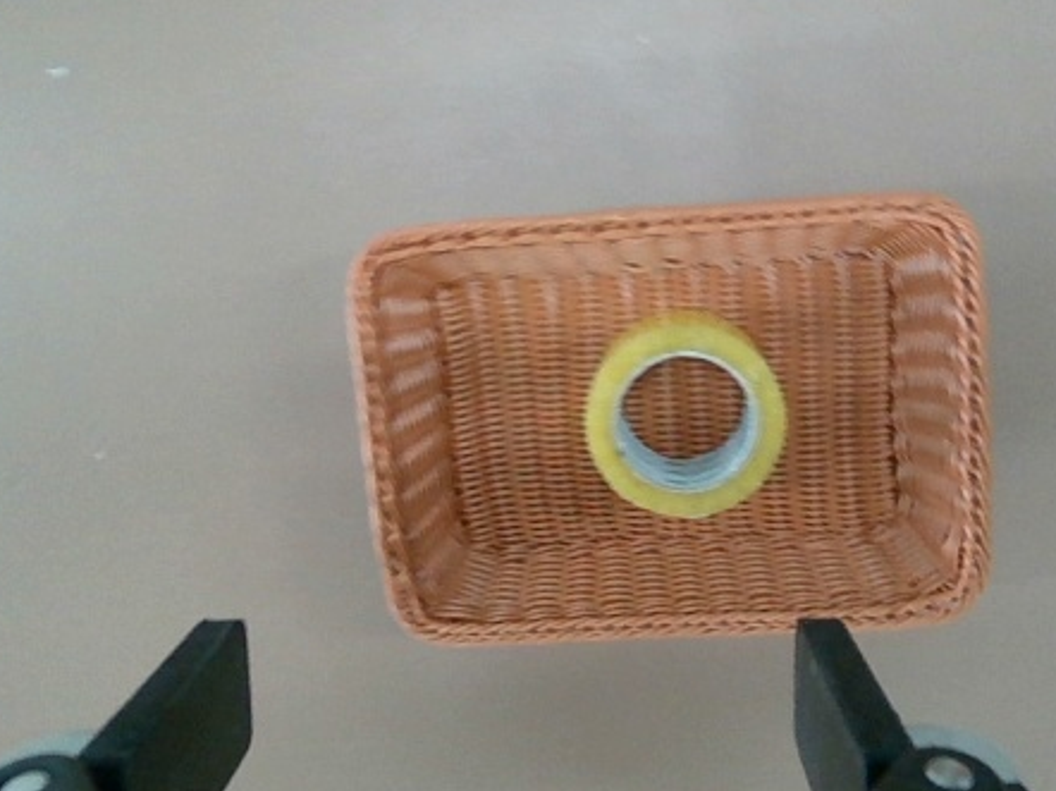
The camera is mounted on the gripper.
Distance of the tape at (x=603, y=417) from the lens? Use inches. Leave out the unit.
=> 21
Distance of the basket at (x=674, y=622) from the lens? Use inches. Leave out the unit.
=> 20
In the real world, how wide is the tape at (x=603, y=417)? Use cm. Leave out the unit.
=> 12
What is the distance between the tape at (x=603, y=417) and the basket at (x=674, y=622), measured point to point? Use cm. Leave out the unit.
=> 12
